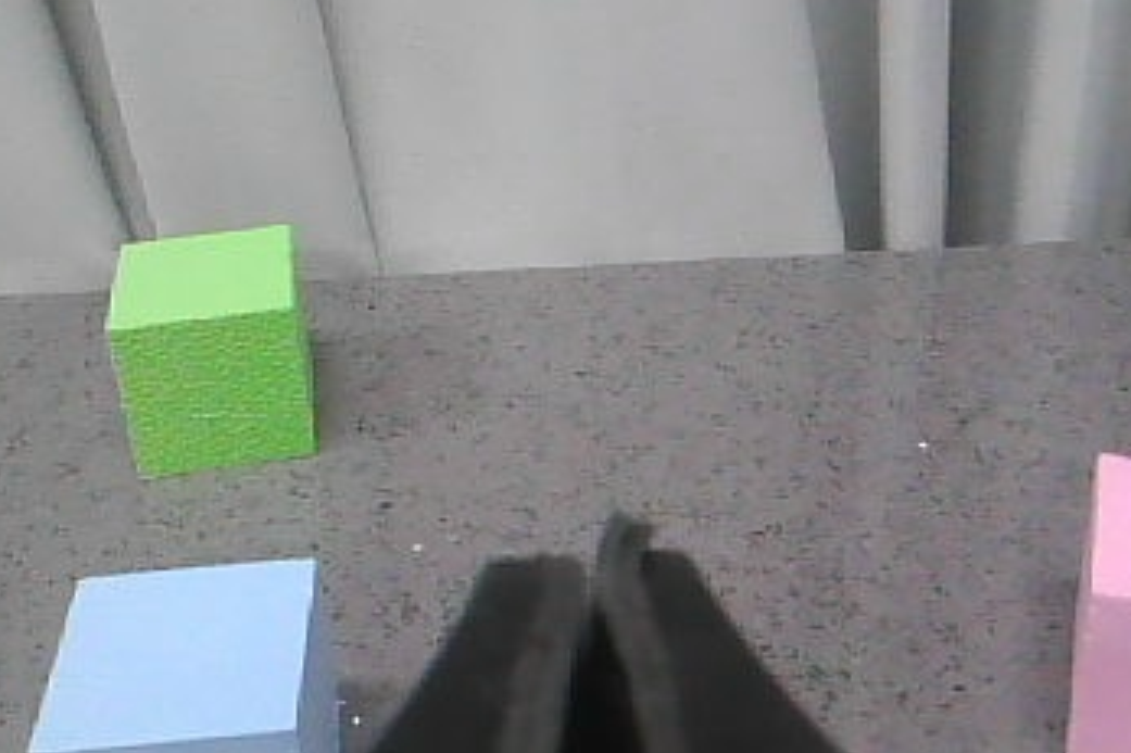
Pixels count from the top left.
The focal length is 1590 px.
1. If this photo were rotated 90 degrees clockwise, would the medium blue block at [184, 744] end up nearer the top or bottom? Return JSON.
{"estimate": "top"}
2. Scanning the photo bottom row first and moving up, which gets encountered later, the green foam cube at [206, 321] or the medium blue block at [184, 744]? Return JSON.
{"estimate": "the green foam cube"}
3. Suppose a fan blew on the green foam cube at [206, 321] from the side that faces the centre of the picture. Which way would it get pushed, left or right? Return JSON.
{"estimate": "left"}
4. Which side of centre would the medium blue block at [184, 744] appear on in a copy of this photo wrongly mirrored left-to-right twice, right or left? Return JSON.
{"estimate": "left"}
